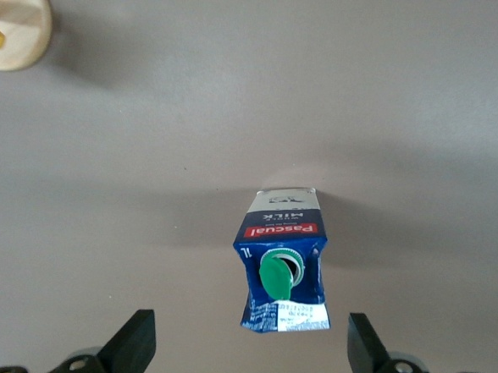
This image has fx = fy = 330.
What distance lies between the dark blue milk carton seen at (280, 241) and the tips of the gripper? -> 4 in
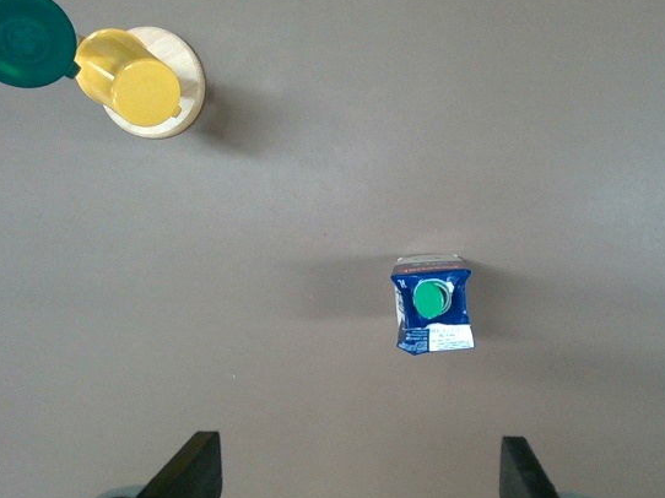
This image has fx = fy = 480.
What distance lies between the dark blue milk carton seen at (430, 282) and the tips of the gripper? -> 10 in
